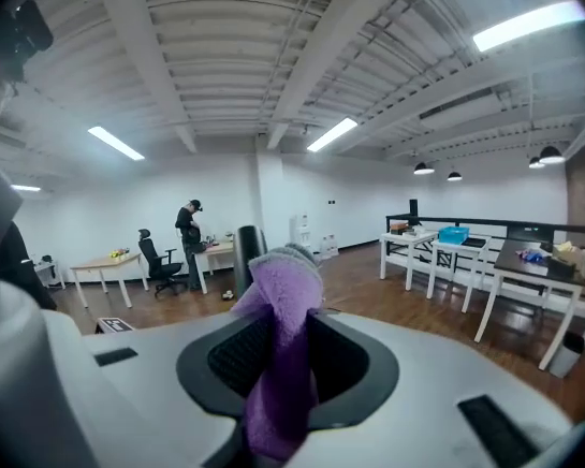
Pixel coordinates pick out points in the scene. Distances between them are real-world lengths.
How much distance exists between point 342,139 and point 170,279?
189.36 inches

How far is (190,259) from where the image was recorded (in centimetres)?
243.8

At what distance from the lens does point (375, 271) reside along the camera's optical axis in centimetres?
274.9

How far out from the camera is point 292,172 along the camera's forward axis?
11.578 feet

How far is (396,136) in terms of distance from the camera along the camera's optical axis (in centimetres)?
326.4

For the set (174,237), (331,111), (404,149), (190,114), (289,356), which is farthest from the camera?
(404,149)

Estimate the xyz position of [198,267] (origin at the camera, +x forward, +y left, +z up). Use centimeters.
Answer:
(236.0, 152.1, -56.0)

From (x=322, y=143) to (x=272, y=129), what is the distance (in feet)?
3.160

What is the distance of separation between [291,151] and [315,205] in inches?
54.65

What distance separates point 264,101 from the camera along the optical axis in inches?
77.94

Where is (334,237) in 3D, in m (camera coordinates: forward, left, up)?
(3.989, -1.055, -0.098)

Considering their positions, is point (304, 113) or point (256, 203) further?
point (256, 203)

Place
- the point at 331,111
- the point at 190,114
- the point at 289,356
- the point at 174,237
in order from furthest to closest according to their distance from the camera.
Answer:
the point at 174,237
the point at 331,111
the point at 190,114
the point at 289,356

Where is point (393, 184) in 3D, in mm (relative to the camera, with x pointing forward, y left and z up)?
(4616, -3300, 1597)

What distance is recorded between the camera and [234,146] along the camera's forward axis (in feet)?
9.874

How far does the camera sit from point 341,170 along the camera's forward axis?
3959 mm

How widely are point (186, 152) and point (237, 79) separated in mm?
1924

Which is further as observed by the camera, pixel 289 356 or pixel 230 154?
pixel 230 154

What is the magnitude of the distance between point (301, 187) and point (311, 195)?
0.339 m

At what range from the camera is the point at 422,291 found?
182.4 centimetres

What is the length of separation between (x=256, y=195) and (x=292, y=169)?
3.455 ft

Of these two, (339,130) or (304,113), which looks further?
(304,113)

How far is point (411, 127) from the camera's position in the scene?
2.694 metres
